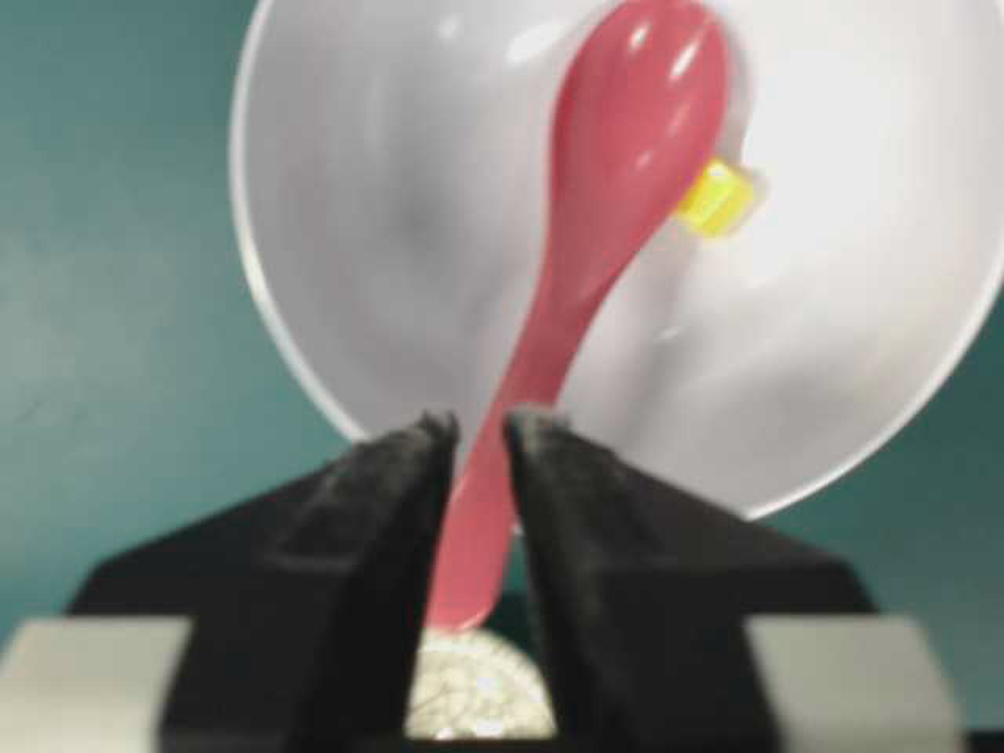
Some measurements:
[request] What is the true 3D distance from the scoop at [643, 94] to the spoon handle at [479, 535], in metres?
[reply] Just about 0.11 metres.
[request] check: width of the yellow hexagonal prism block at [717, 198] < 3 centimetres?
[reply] Yes.
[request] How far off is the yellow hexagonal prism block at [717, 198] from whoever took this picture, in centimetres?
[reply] Close to 24 centimetres.
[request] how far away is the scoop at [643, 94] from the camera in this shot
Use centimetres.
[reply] I'd estimate 24 centimetres.
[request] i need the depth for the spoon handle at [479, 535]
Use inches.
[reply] It's 8 inches away.
